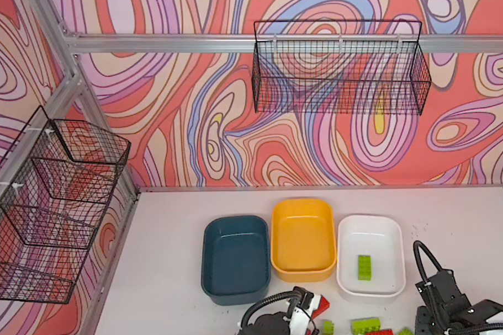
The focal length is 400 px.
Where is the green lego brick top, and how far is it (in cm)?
(356, 327), 93.0 cm
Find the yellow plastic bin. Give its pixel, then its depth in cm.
(305, 237), 111.0 cm
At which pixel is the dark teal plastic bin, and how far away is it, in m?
(236, 265), 1.094 m
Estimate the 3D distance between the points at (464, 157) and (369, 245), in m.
0.41
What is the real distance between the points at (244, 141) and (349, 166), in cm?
32.6
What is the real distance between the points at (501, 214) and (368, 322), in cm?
57.2
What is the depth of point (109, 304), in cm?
98.6
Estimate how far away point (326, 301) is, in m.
0.98
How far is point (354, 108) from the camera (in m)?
1.10
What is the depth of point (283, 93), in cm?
105.4
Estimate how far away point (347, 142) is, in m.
1.18
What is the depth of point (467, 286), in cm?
102.5
